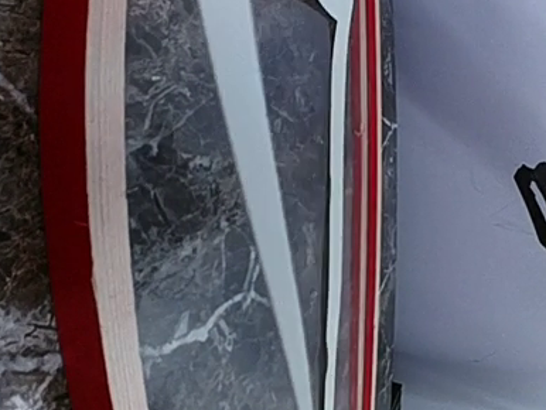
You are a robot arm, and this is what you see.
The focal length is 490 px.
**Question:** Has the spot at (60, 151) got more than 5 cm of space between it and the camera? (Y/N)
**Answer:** Y

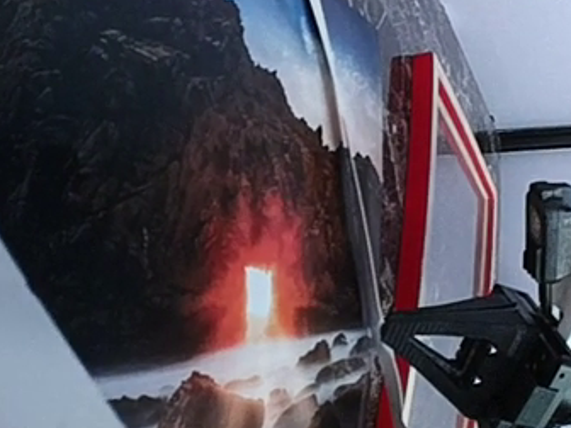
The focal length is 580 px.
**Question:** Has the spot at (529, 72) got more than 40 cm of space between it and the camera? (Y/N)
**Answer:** Y

